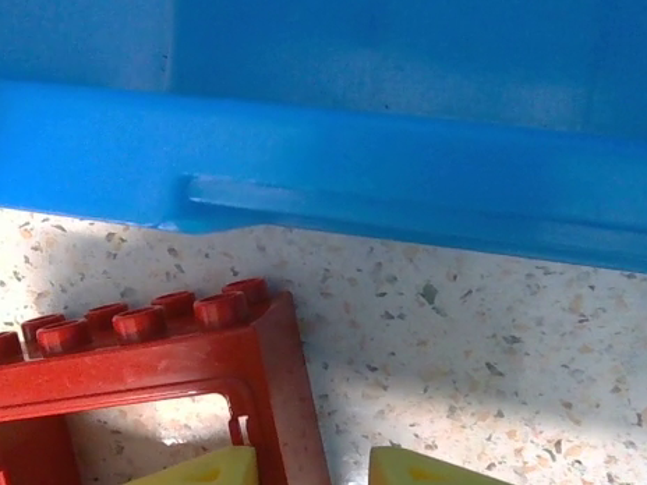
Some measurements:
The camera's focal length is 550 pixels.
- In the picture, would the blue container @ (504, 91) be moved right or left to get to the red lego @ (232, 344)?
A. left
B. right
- A. left
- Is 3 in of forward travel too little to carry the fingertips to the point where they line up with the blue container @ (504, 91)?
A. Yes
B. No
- B. No
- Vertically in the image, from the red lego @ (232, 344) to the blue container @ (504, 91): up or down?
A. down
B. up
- B. up
